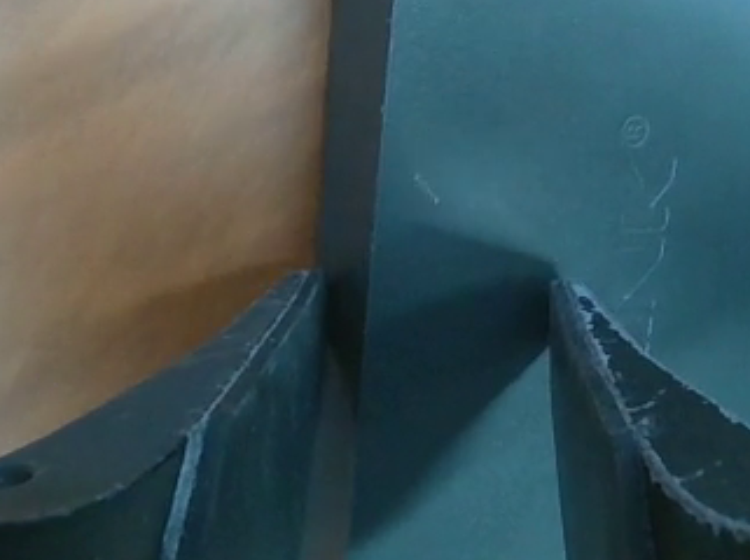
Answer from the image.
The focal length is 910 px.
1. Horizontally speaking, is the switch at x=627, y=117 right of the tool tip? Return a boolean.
true
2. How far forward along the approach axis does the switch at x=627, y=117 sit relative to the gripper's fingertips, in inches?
0.9 inches
